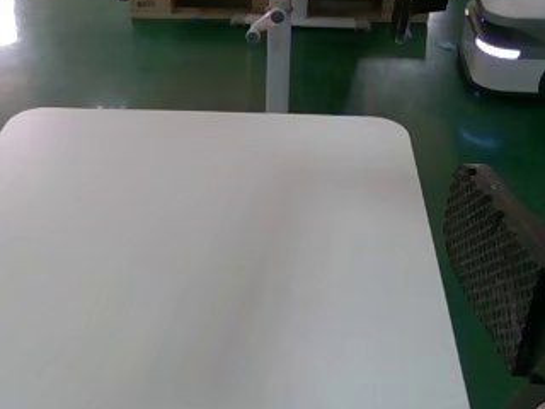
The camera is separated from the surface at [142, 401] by 26.3 inches.
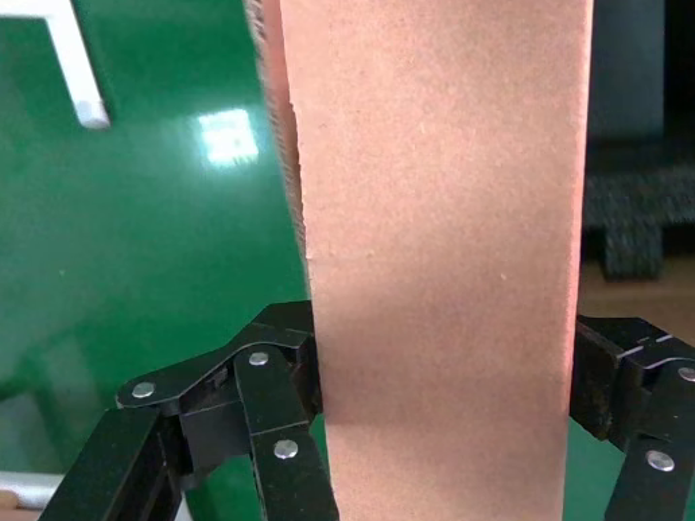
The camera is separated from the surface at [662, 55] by 17.4 inches.
